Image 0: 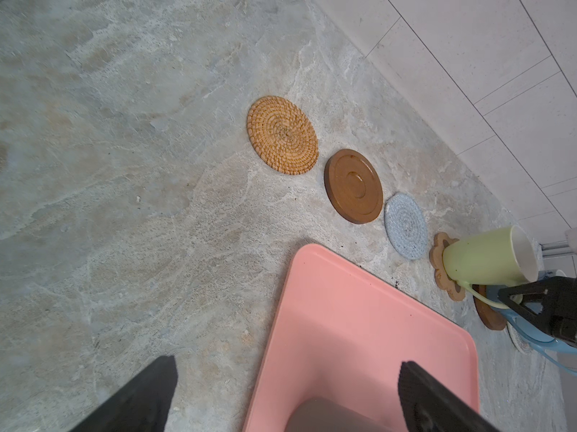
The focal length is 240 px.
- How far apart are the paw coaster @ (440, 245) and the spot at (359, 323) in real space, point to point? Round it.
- about 25 centimetres
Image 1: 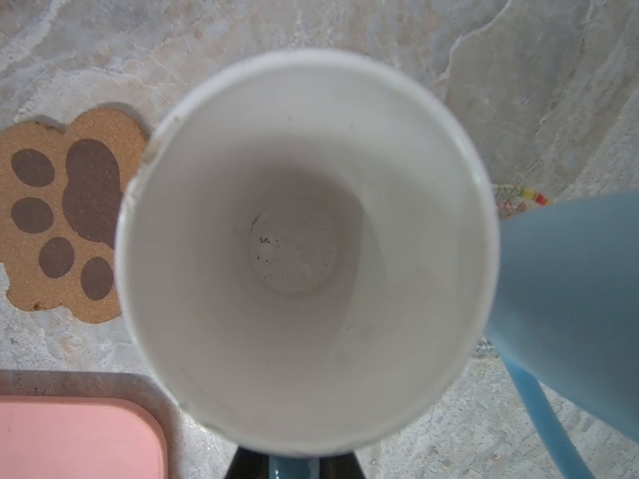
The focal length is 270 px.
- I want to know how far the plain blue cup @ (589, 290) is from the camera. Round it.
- about 9 centimetres
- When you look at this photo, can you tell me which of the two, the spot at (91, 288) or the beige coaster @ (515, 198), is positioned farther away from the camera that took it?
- the beige coaster @ (515, 198)
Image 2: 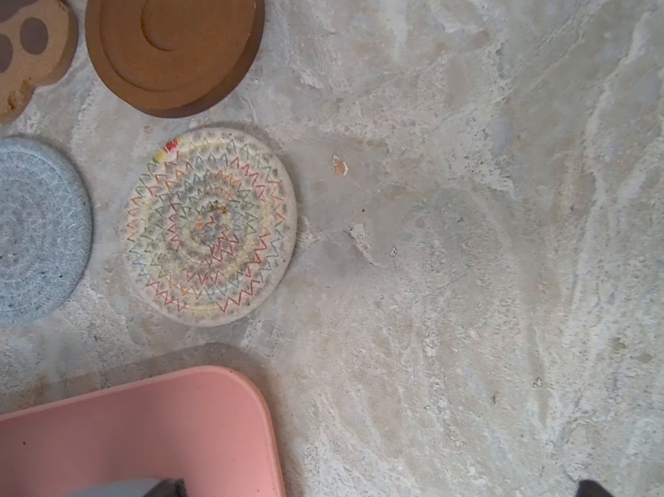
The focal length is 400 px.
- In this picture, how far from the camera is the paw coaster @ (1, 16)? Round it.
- about 29 centimetres
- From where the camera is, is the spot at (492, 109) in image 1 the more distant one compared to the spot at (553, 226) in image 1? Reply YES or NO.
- YES
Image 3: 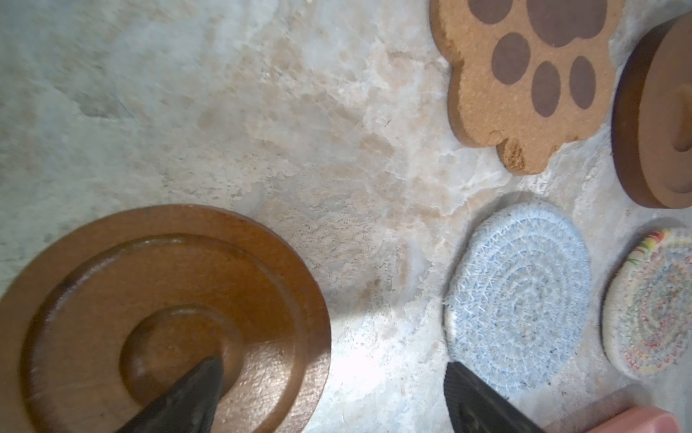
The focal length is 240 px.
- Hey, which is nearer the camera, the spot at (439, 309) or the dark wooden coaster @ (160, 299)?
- the dark wooden coaster @ (160, 299)
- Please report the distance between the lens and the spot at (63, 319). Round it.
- about 8 centimetres
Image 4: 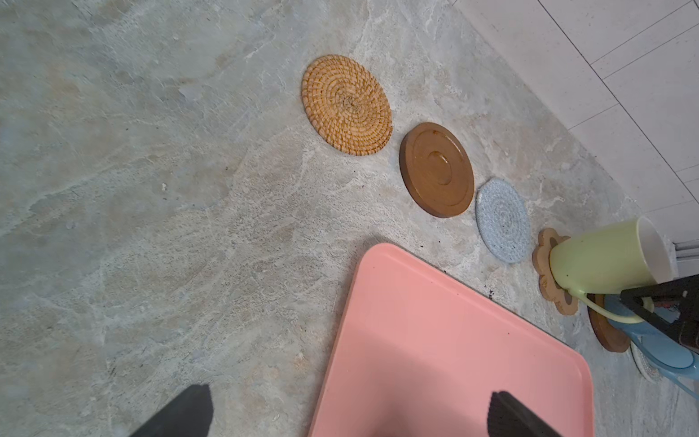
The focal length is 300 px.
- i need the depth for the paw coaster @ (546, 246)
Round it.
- about 43 centimetres
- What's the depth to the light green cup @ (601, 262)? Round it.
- about 38 centimetres
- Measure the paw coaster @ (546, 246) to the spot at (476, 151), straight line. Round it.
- about 17 centimetres
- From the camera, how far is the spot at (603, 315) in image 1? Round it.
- about 9 centimetres
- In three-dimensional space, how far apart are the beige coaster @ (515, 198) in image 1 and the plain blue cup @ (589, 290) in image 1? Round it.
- about 11 centimetres
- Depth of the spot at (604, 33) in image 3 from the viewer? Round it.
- about 14 centimetres
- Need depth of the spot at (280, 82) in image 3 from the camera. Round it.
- about 10 centimetres
